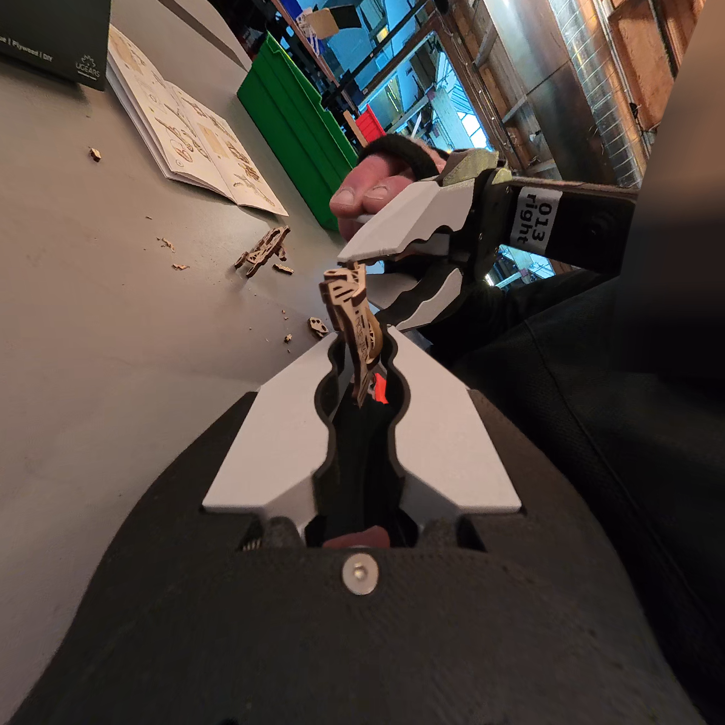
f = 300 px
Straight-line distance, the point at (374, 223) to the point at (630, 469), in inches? 8.4 inches
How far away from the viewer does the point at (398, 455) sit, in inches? 2.9 inches
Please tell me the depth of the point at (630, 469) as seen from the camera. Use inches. 7.4 inches
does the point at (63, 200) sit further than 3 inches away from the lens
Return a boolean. true
